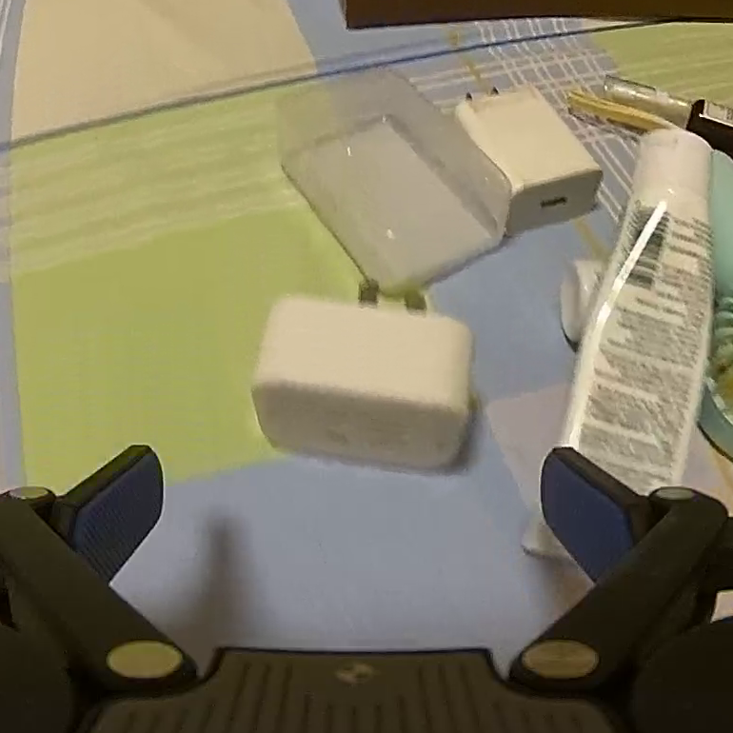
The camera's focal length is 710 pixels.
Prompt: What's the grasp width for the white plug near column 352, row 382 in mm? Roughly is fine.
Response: The physical width of the white plug near column 352, row 382 comes out to 55 millimeters.

